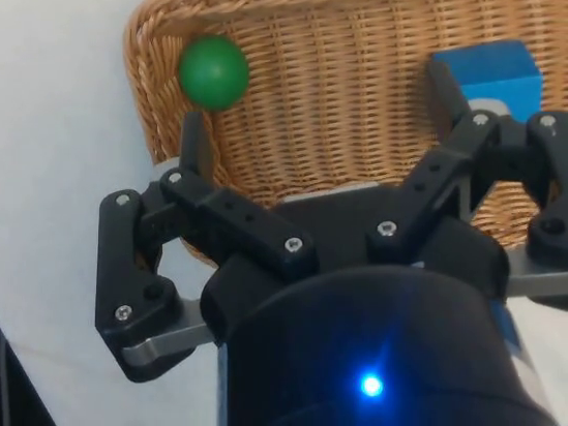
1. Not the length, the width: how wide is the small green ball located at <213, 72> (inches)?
about 1.7 inches
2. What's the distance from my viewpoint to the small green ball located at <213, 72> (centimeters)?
about 37.7 centimeters
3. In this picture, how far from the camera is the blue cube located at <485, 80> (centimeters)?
about 34.3 centimeters
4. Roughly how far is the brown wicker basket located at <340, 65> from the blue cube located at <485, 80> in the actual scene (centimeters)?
about 9.0 centimeters
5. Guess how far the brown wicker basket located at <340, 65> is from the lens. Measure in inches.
about 15.6 inches
